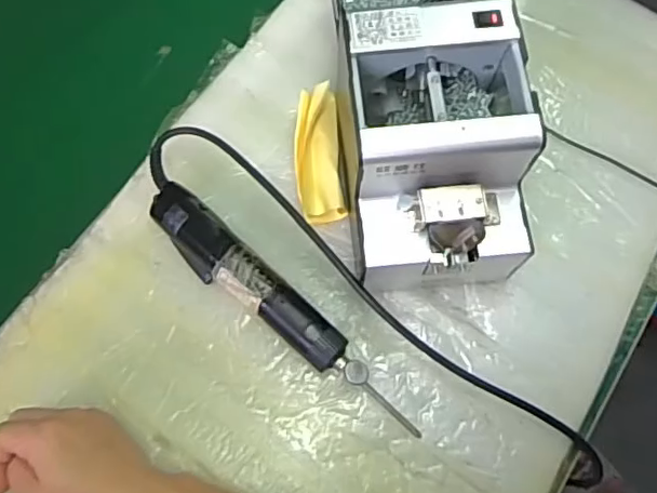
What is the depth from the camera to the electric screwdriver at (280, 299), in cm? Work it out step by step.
Opposite edges: (158, 191), (418, 438)
True size across the line of sight ≈ 28.6 cm
Apparent size = √((418 - 158)² + (438 - 191)²) = 359 px
Focal length ≈ 630 px
Depth = focal length · true size / apparent size = 630 · 28.6 / 359 = 50.2 cm
